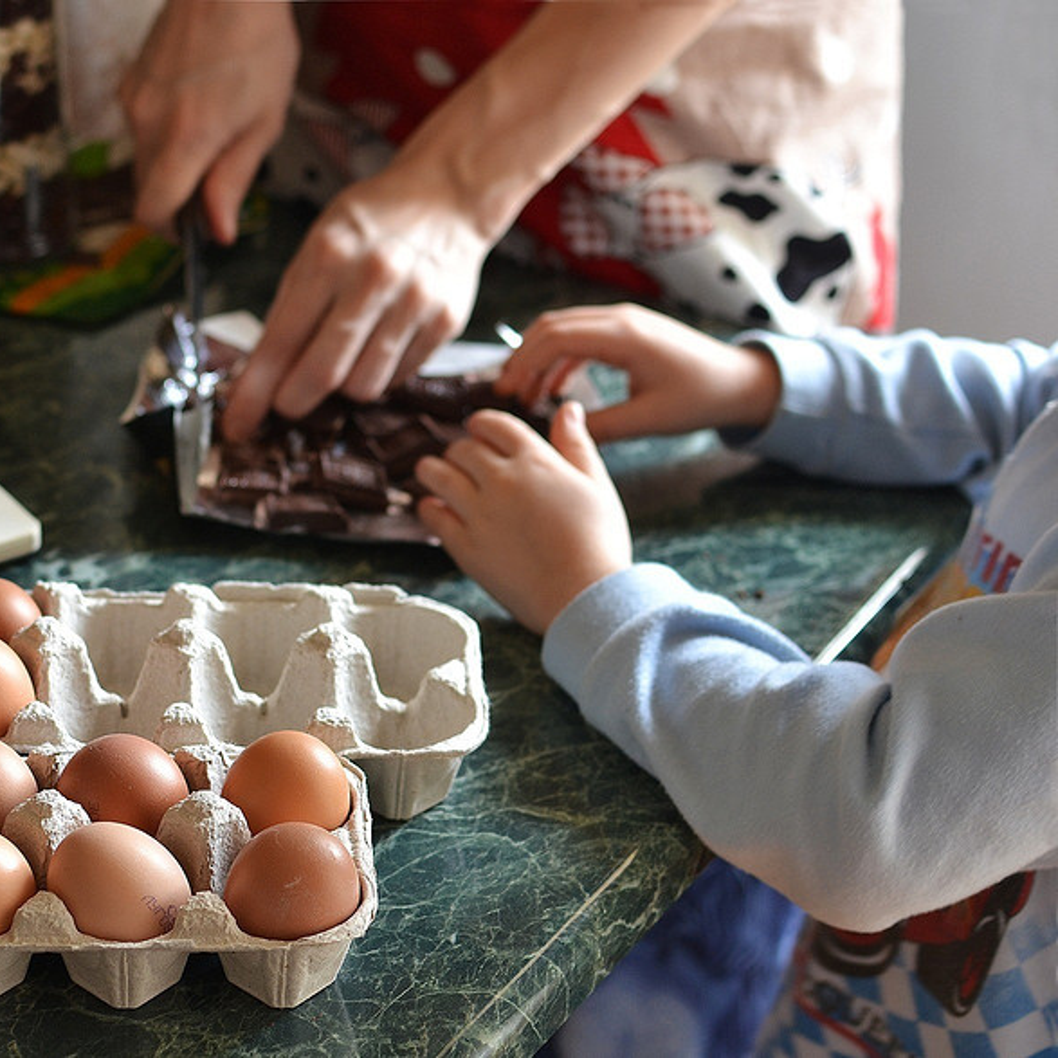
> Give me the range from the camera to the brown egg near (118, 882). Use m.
I'd say 0.727 meters.
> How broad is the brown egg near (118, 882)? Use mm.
I'd estimate 42 millimeters.
